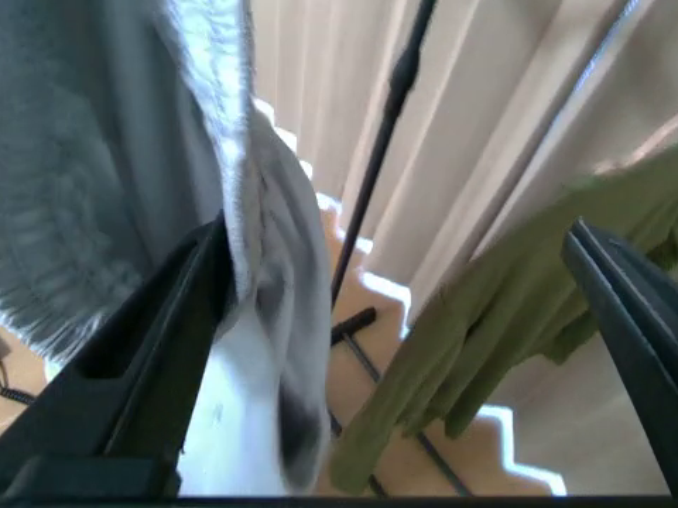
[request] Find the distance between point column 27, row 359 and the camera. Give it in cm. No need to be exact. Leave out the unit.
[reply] 110
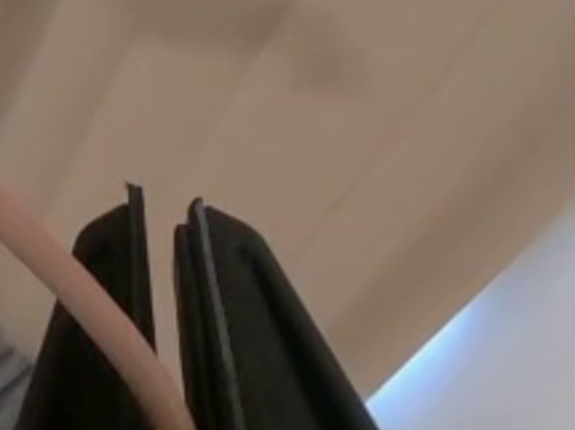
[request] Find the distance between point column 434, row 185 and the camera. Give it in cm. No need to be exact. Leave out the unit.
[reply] 96
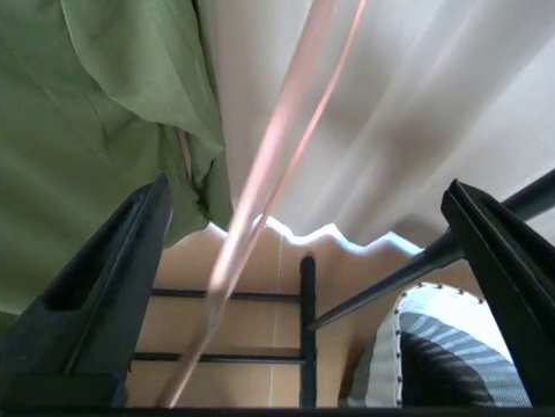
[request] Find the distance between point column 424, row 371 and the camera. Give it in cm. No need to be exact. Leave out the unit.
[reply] 94
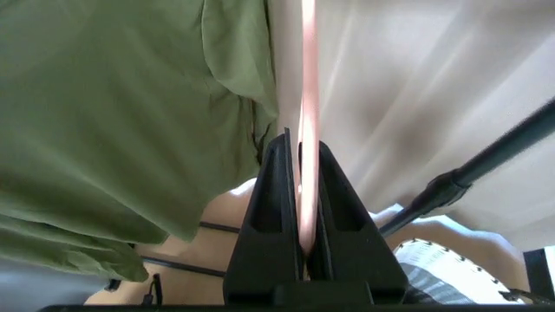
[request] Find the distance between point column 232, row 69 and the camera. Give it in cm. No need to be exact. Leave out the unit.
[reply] 50
